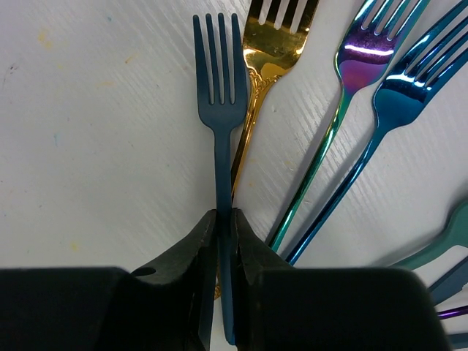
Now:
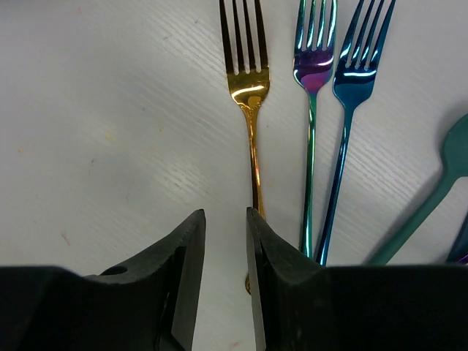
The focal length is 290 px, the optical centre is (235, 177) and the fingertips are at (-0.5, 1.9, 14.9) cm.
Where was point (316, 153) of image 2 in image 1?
[319, 165]
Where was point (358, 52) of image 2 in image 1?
[429, 59]
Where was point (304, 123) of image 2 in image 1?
[321, 123]
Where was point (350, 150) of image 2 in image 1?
[359, 175]
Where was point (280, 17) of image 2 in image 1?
out of view
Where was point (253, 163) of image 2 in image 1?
[241, 152]
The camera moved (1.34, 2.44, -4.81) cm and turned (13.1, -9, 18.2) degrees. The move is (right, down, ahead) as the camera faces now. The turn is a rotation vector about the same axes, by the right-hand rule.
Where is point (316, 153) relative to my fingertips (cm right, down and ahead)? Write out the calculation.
Same point in image 1: (319, 165)
Lens distortion: small
With the camera's turn undone = (319, 165) rotated by (-13.1, 9, -18.2) degrees = (373, 197)
Disparity in x = 373 - 316 = 57 px
Pixels from centre = 373 - 235 = 138 px
Depth = (focal length × move right - pixels from centre × move ahead) / disparity = (290 × 1.34 - 138 × (-4.81)) / 57 = (388.6 - (-663.78)) / 57 = 1052.38 / 57 = 18.5 cm
Right of the camera = (x - centre x) × depth / focal length = (316 - 235) × 18.5 / 290 = 5.2 cm
Down from the camera = (y - centre y) × depth / focal length = (153 - 177) × 18.5 / 290 = -1.5 cm
Offset = (right, down, depth) - fingertips = (5.2, -1.5, 18.5) - (-0.5, 1.9, 14.9) = (5.7, -3.4, 3.6) cm
If I closed now, would that point be between the fingertips? no
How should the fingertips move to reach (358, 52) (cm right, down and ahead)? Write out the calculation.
Same point in image 1: (429, 59)
Lens distortion: small
With the camera's turn undone = (429, 59) rotated by (-13.1, 9, -18.2) degrees = (441, 60)
Disparity in x = 441 - 358 = 83 px
Pixels from centre = 441 - 235 = 206 px
Depth = (focal length × move right - pixels from centre × move ahead) / disparity = (290 × 1.34 - 206 × (-4.81)) / 83 = (388.6 - (-990.86)) / 83 = 1379.46 / 83 = 16.6 cm
Right of the camera ≈ 7.1 cm
Down from the camera ≈ -7.3 cm
Offset = (right, down, depth) - fingertips = (7.1, -7.3, 16.6) - (-0.5, 1.9, 14.9) = (7.6, -9.2, 1.7) cm
If I closed now, would that point be between the fingertips? no
